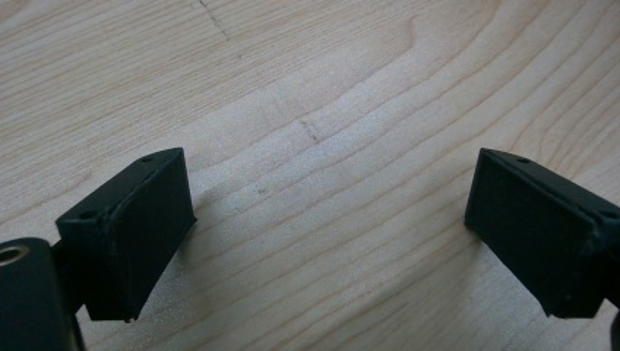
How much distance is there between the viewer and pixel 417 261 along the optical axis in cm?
9.5

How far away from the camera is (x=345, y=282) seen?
0.09 metres

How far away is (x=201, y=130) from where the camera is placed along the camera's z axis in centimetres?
11.0

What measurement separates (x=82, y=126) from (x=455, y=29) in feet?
0.49

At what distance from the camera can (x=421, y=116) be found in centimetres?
11.5

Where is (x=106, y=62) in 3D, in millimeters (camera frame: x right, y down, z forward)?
(-77, -43, 120)

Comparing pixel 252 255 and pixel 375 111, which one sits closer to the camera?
pixel 252 255

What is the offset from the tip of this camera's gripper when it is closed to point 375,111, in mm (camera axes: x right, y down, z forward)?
(13, -30, 3)

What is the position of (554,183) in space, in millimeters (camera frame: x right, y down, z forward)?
(55, 2, 70)

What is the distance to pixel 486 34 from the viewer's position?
5.18 inches

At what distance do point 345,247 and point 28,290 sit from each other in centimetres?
7.3

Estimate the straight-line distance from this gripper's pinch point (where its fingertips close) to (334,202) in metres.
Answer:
0.01

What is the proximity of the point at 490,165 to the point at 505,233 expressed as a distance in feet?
0.06

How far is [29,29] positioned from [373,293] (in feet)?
0.53

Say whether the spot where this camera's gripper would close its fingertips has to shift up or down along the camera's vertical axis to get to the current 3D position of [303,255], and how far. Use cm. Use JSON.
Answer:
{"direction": "down", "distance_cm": 1.7}

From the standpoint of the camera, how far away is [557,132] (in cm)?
11.4

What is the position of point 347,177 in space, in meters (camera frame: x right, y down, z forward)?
(0.013, 0.001, 0.105)

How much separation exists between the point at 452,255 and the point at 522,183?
33mm

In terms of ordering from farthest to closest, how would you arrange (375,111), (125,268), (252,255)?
1. (375,111)
2. (252,255)
3. (125,268)

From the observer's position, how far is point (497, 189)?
0.08m

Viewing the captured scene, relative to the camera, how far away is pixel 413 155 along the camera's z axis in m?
0.11

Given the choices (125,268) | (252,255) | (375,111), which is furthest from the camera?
(375,111)

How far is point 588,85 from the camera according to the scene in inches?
4.84

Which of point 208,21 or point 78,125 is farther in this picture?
point 208,21

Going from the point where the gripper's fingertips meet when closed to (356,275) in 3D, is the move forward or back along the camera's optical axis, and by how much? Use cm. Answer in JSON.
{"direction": "back", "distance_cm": 1.9}

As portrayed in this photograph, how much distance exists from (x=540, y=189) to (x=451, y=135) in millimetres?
47
